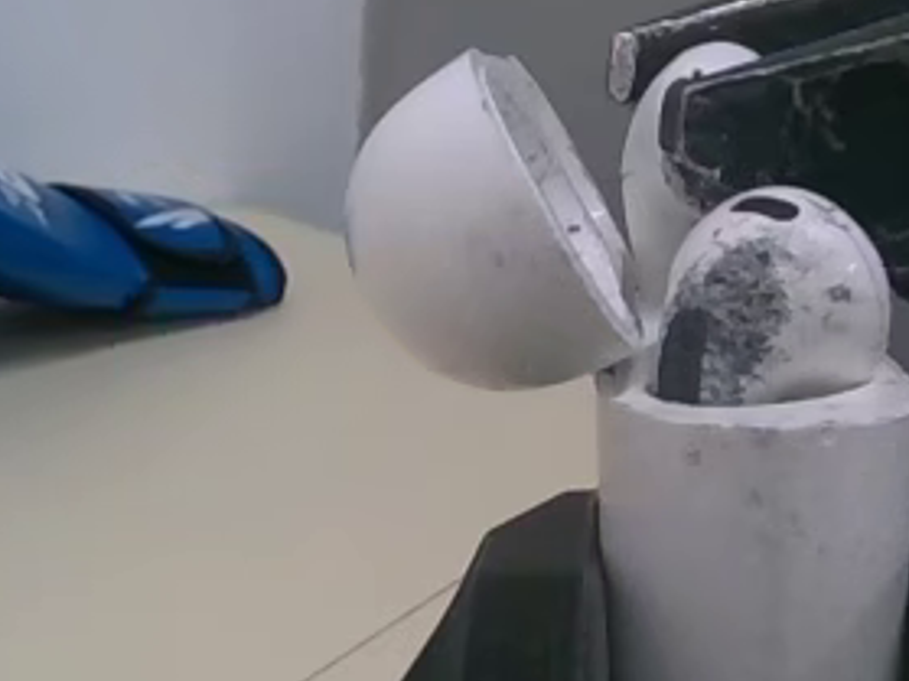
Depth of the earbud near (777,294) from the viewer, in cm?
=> Around 7 cm.
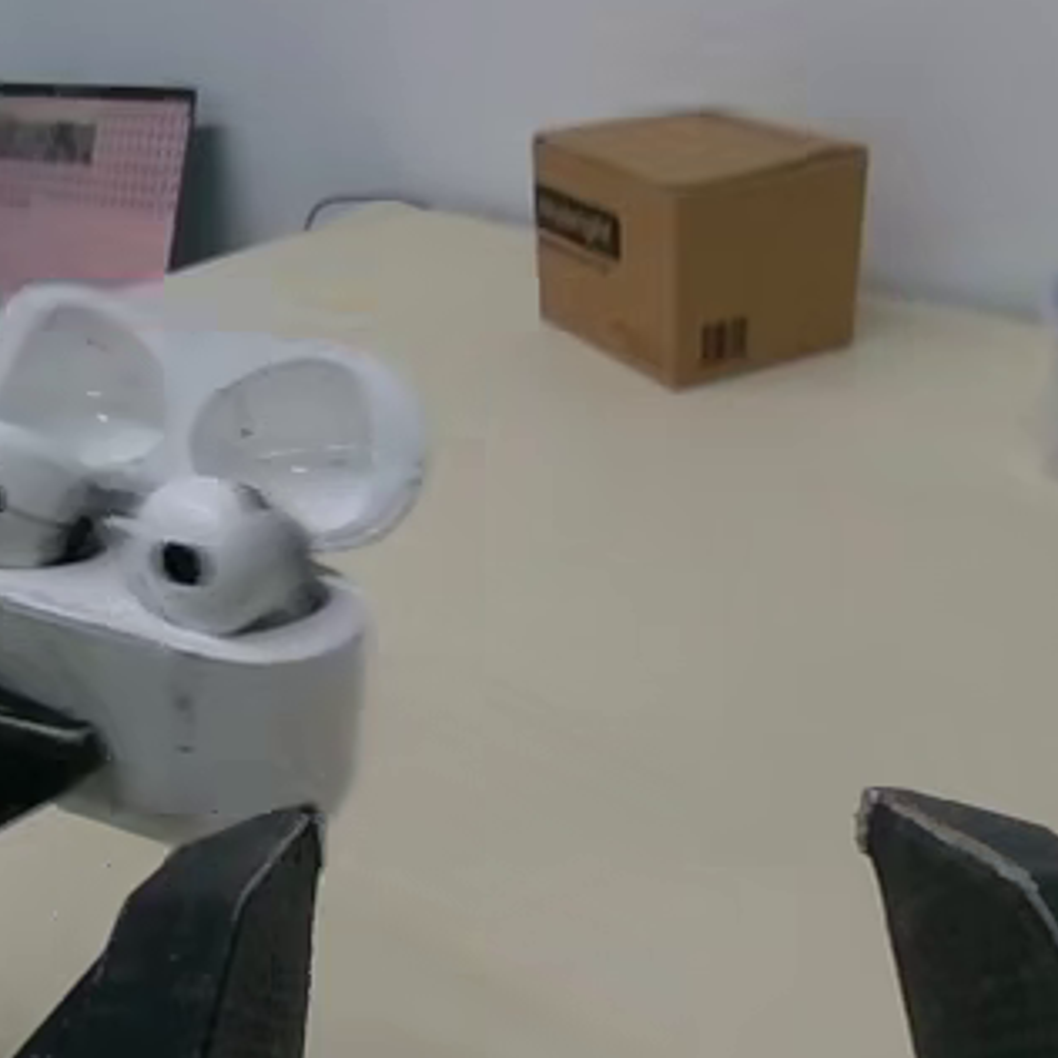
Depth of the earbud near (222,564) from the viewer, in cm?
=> Around 13 cm.
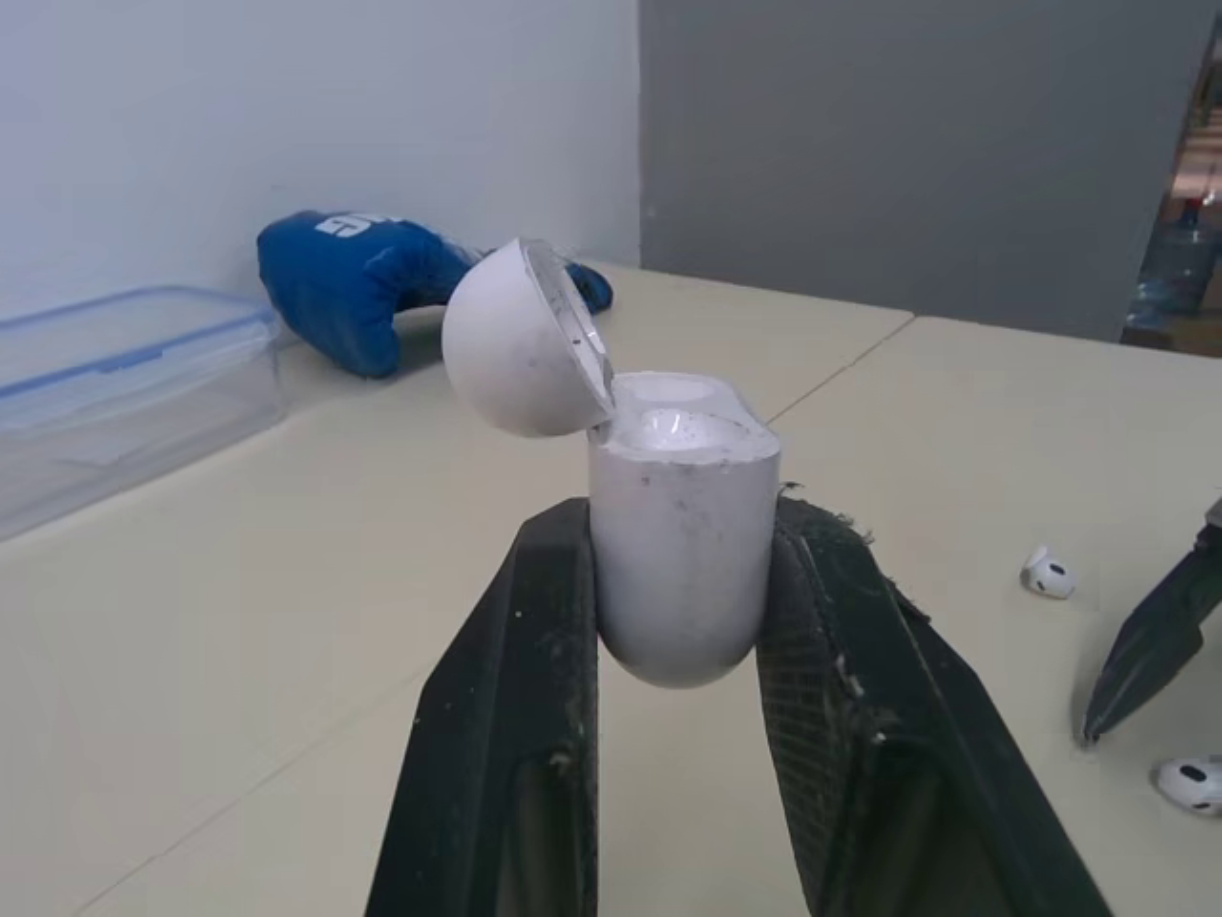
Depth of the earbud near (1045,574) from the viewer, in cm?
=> Around 29 cm.
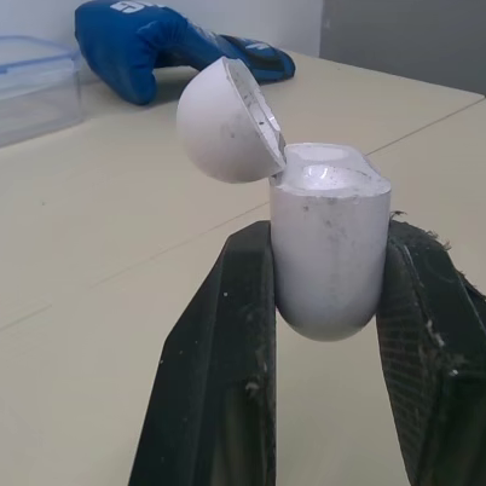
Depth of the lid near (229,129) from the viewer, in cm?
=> Around 7 cm.
